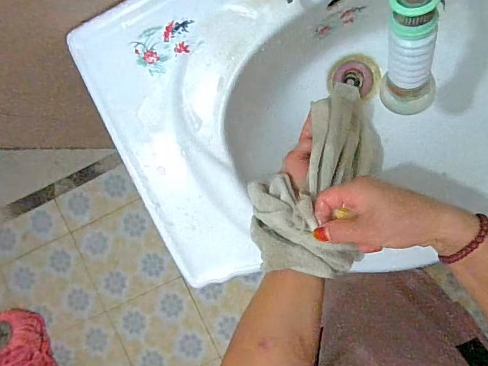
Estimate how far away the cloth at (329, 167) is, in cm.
41.8
